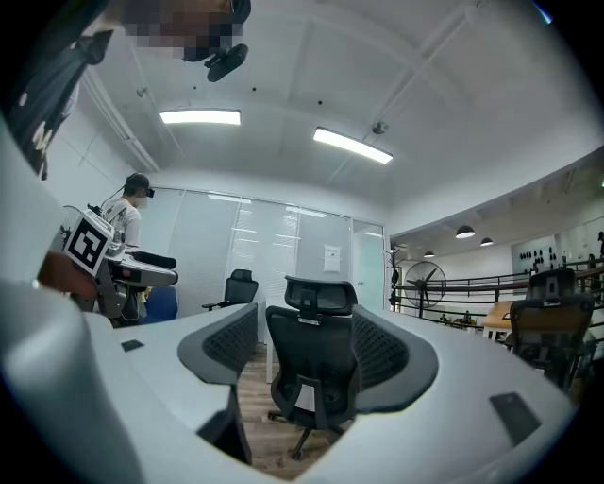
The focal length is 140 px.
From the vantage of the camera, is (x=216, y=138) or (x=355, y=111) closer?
(x=355, y=111)

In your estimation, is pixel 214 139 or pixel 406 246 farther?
pixel 406 246

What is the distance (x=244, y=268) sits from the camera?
2.117 metres

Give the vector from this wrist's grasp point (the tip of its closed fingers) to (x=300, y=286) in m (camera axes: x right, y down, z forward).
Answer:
(-0.002, 0.160, 0.490)

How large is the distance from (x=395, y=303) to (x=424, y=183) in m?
2.414

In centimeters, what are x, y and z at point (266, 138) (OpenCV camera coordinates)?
(-69.9, -191.5, 242.1)

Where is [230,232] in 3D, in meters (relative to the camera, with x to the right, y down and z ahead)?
(-1.163, -0.084, 2.176)

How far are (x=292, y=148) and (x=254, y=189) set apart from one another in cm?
115.2

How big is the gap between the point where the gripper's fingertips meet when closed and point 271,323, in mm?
628

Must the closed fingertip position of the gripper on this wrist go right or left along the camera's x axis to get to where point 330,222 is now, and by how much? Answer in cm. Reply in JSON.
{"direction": "right", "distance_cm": 54.6}

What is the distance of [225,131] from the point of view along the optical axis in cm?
220.9

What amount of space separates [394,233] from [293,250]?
2.339 meters

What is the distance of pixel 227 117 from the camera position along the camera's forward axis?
4.423ft

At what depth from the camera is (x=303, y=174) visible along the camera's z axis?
2757 millimetres

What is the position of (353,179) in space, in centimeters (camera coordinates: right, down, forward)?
(116.7, -133.6, 306.5)

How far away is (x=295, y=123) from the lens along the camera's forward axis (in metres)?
2.119

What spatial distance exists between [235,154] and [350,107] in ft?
7.349

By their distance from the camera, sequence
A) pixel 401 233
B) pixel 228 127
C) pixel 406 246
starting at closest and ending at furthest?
pixel 228 127 < pixel 401 233 < pixel 406 246

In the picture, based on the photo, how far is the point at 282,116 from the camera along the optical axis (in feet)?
6.594

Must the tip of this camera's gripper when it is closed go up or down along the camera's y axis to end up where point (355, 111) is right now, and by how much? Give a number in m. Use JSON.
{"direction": "up", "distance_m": 2.084}

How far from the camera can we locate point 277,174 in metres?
2.612

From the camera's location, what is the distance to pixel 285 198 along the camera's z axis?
256.1cm

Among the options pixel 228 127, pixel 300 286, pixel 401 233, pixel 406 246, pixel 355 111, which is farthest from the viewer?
pixel 406 246

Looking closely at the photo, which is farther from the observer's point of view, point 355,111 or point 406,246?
point 406,246

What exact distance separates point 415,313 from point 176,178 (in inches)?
205.90

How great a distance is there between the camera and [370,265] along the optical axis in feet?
9.290

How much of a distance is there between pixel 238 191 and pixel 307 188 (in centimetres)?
128.9
